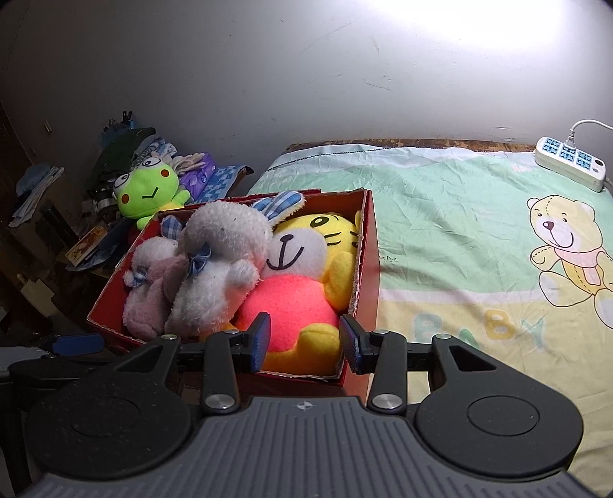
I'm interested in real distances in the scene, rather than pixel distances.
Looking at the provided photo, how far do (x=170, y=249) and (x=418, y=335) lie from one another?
0.300 m

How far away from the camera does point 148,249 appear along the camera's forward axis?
0.304 m

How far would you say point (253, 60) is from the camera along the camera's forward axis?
22.79 inches

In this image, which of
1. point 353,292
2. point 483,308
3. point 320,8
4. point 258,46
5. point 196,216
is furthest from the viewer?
point 258,46

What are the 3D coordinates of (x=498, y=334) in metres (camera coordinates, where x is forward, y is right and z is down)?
(0.251, 0.210, 0.093)

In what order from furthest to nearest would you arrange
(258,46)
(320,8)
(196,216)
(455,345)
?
(258,46), (320,8), (196,216), (455,345)

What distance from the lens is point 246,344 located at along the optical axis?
0.325 ft

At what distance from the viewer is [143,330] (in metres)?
0.235

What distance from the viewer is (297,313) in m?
0.215

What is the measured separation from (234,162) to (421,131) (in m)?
0.555

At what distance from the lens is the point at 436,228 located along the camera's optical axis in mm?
383

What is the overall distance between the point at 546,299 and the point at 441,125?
454 millimetres

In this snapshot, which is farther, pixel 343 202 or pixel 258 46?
pixel 258 46

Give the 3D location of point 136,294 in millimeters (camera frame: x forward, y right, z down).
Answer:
(298, -204, 55)

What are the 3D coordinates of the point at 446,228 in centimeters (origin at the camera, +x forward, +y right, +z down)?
(37.6, 20.1, -2.9)

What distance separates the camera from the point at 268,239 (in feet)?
0.773

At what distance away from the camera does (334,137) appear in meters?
0.677

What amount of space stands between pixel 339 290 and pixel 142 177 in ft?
1.565

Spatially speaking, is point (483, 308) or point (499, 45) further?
point (499, 45)

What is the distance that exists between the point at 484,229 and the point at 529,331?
0.555 ft

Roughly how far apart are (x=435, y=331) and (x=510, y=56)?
562 mm

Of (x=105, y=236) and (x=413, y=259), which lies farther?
(x=105, y=236)

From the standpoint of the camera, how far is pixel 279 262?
0.806 feet
